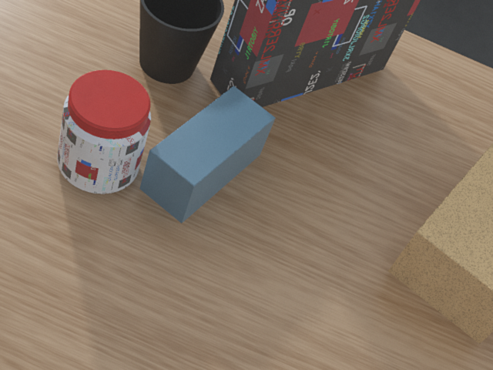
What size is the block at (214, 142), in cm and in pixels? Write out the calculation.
Physical span ≈ 13.8 cm
Edge pixels: (152, 198), (258, 105)
Span in pixels = sqrt((258 - 152)^2 + (198 - 105)^2) = 141 px
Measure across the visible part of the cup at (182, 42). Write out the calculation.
Physical span ≈ 7.3 cm
Edge pixels: (139, 42), (209, 42)
Span in pixels = 209 - 139 = 70 px
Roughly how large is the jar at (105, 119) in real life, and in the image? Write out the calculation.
Physical span ≈ 11.5 cm
Edge pixels: (91, 192), (115, 70)
Span in pixels = sqrt((115 - 91)^2 + (192 - 70)^2) = 124 px
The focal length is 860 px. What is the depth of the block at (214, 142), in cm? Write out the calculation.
Depth = focal length * physical span / span in pixels = 860 * 13.8 / 141 = 84.2 cm
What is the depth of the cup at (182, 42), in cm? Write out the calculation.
Depth = focal length * physical span / span in pixels = 860 * 7.3 / 70 = 89.7 cm
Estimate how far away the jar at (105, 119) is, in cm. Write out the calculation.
Depth = focal length * physical span / span in pixels = 860 * 11.5 / 124 = 79.8 cm
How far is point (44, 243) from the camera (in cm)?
76.2
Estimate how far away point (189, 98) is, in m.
0.910
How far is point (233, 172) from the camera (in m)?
0.842
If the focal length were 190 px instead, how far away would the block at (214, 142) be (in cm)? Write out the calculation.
Depth = focal length * physical span / span in pixels = 190 * 13.8 / 141 = 18.6 cm
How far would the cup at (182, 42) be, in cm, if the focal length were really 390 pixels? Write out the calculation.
Depth = focal length * physical span / span in pixels = 390 * 7.3 / 70 = 40.7 cm
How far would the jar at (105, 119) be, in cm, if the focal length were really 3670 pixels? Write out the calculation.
Depth = focal length * physical span / span in pixels = 3670 * 11.5 / 124 = 340.4 cm
